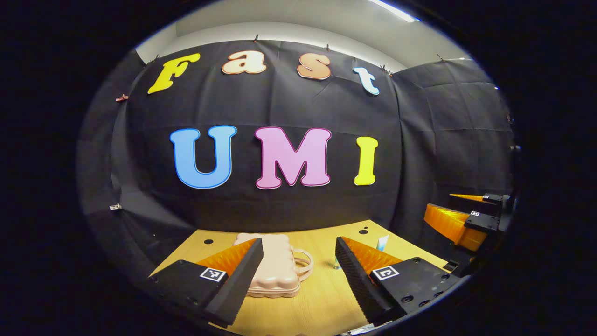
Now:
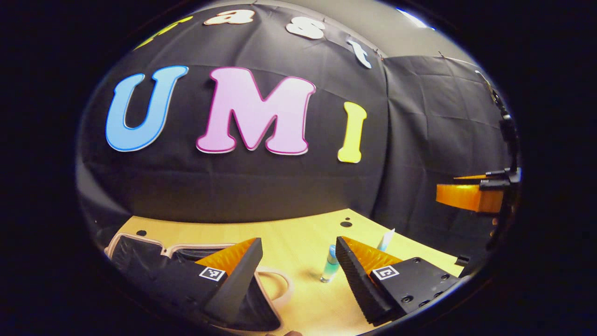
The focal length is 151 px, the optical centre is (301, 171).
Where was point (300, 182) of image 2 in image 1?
[327, 202]
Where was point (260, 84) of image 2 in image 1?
[291, 138]
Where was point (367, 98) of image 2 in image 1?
[378, 126]
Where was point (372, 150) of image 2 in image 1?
[385, 171]
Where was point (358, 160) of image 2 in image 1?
[373, 182]
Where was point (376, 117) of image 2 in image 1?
[388, 142]
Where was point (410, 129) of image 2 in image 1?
[421, 147]
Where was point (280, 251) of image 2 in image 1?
[313, 249]
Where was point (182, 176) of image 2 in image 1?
[245, 203]
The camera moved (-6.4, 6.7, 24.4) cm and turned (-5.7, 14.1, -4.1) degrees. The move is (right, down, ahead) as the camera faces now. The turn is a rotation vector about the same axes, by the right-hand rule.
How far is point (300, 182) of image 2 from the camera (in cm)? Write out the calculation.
In image 1: (327, 202)
Lens distortion: too large to triangulate
Estimated depth ≈ 56.7 cm
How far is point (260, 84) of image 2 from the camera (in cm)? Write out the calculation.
In image 1: (291, 138)
Lens distortion: too large to triangulate
Estimated depth ≈ 39.4 cm
